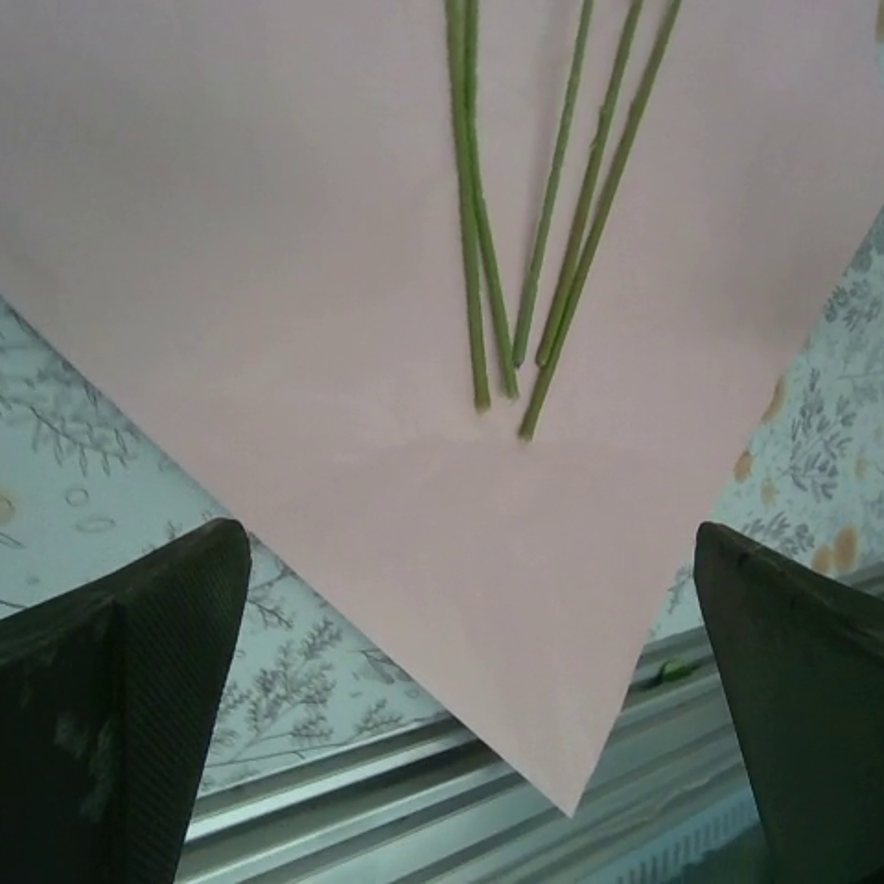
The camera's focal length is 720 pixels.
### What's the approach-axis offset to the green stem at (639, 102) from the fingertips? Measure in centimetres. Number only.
29.3

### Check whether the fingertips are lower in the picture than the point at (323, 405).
yes

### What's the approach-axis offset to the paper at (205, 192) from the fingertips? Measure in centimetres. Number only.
14.3

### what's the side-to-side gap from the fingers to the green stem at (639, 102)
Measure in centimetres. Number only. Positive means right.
8.7

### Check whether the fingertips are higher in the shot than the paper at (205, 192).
no

